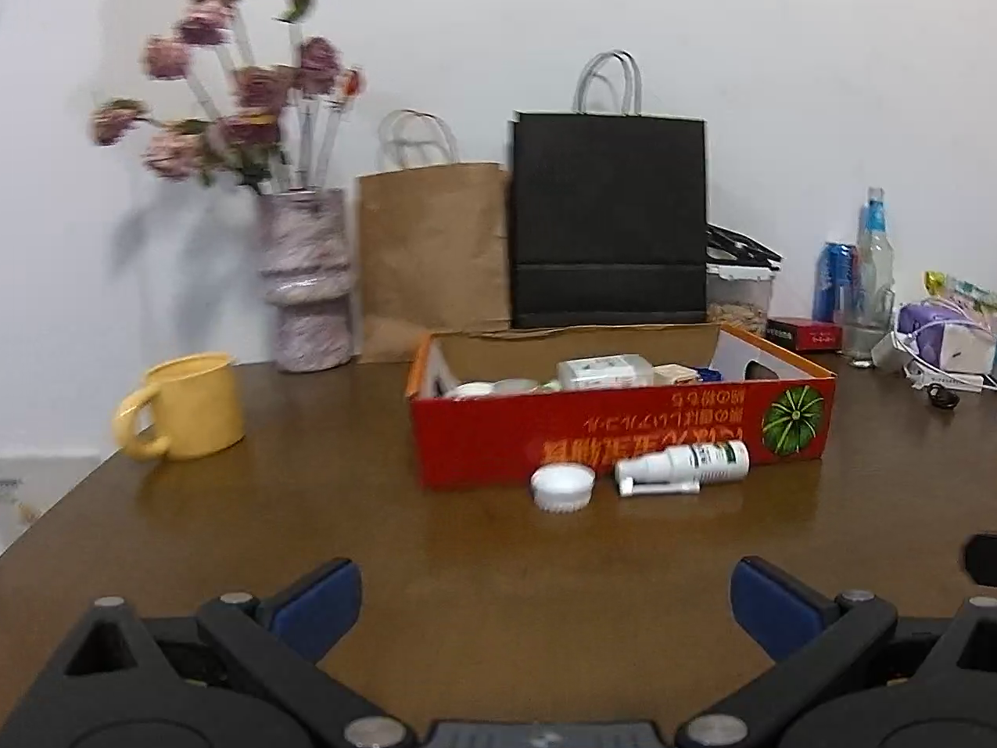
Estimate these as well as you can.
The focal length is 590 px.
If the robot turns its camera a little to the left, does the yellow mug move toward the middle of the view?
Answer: yes
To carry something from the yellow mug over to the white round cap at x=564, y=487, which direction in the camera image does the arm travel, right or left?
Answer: right
